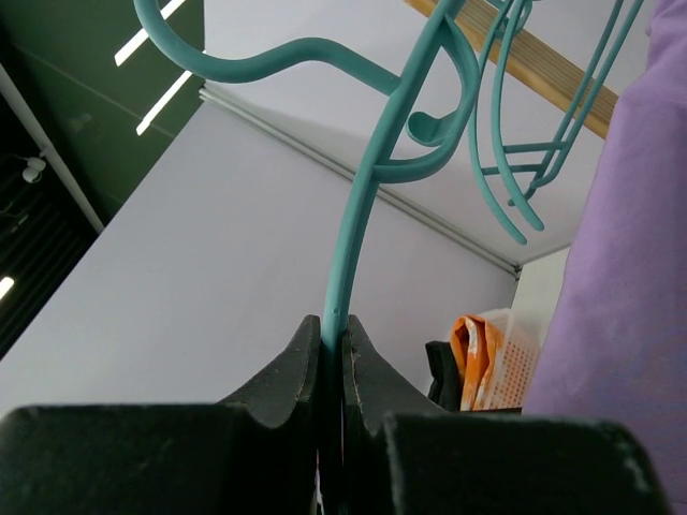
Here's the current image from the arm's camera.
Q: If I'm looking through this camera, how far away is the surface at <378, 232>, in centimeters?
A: approx. 108.9 cm
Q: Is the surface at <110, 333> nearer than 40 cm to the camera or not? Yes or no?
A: no
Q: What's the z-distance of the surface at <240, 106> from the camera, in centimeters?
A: approx. 104.3 cm
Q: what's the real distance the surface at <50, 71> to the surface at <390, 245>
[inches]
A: approx. 70.9 in
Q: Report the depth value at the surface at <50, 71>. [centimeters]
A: approx. 184.9 cm
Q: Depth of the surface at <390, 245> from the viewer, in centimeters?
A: approx. 108.9 cm
